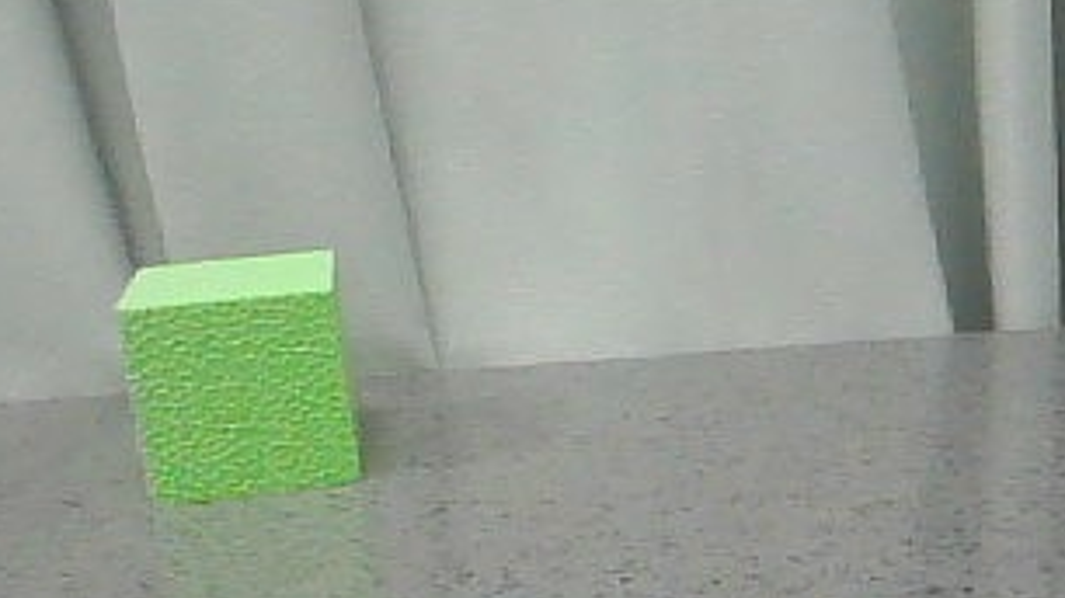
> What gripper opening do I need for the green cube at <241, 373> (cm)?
6.2
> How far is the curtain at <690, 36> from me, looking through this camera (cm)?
61.0
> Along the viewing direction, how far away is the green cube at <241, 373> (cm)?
49.9
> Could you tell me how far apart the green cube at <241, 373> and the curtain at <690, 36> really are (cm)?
21.2
